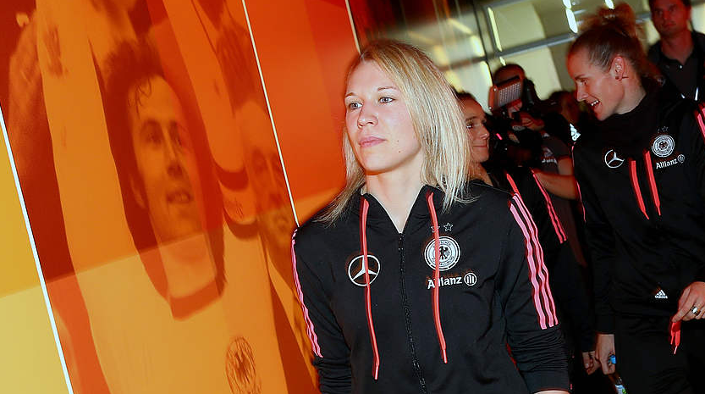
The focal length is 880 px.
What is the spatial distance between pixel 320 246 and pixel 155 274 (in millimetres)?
386

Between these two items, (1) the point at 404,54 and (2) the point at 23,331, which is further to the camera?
(1) the point at 404,54

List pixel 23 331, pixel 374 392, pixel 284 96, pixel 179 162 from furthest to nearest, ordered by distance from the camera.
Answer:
1. pixel 284 96
2. pixel 179 162
3. pixel 374 392
4. pixel 23 331

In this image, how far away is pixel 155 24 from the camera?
87.3 inches

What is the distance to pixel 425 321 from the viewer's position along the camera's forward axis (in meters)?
1.71

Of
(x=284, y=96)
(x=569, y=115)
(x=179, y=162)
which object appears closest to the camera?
(x=179, y=162)

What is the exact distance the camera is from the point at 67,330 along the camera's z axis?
159 centimetres

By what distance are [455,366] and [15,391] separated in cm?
78

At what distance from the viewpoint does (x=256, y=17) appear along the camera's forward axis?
301 centimetres

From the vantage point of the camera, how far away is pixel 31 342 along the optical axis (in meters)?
1.48

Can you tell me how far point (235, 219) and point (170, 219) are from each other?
0.40 meters

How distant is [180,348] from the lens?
1.99m

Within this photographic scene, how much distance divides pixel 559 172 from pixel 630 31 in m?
1.58

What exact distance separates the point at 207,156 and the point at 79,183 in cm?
63

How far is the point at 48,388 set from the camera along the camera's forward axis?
4.91 feet

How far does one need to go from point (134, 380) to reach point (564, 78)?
1260 centimetres

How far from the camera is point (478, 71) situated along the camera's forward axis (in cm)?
1099

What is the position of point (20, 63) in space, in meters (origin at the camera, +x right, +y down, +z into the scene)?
(-0.59, -0.24, 1.63)

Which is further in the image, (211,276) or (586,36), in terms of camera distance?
(586,36)

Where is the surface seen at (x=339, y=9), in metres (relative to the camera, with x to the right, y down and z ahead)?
(-0.06, -0.89, 4.25)

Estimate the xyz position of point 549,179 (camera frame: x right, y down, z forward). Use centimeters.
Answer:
(88, -8, 392)

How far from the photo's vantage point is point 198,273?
7.08 ft
